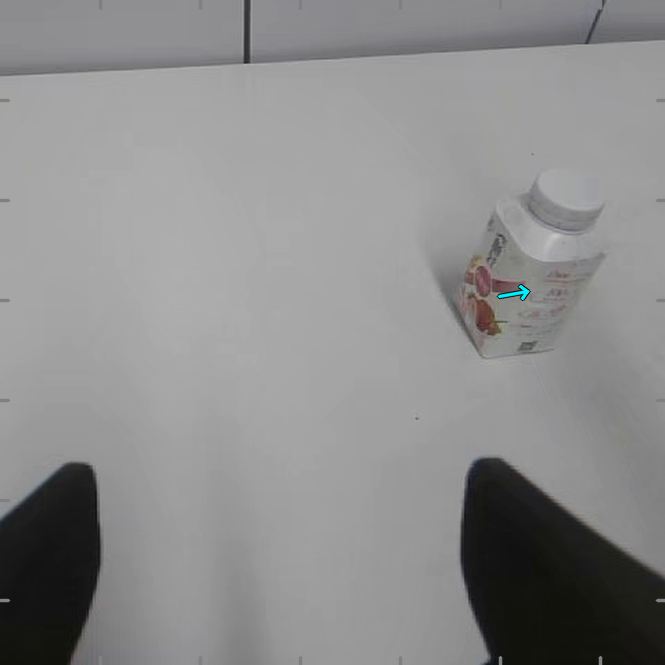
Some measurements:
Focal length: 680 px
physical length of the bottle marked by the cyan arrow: 9.0 cm
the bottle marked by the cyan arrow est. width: 4.4 cm
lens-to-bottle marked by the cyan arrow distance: 28.0 cm
